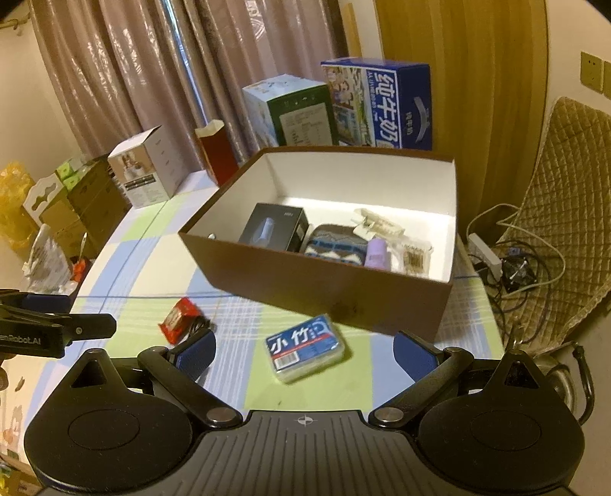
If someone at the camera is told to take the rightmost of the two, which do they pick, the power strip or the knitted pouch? the power strip
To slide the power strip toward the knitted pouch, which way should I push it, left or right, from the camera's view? left
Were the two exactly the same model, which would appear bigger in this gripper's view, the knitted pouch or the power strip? the knitted pouch
